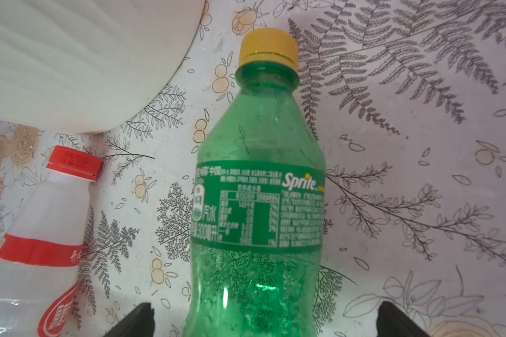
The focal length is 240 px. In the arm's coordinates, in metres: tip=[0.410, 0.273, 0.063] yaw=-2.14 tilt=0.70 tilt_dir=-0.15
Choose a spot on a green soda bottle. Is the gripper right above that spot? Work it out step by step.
Green soda bottle: at (249, 333)
Going straight down, the gripper lands at: (262, 317)
Error right in the image ≈ -0.002 m
Error up in the image ≈ -0.002 m
Image right, in the arm's axes = (cos(yaw), sin(yaw)) = (cos(-2.14), sin(-2.14)) = (-0.539, -0.842)
Image up, in the arm's axes = (-sin(yaw), cos(yaw)) = (0.842, -0.539)
Move = error right * image right + error up * image up = -0.002 * (-0.539, -0.842) + (-0.002) * (0.842, -0.539) = (-0.001, 0.003) m
New position = tip + move = (0.410, 0.273) + (-0.001, 0.003) = (0.409, 0.276) m
Length of the move = sqrt((-0.001)^2 + 0.003^2) = 0.003 m
Lined up (within 0.02 m)? 0.003 < 0.02, so yes
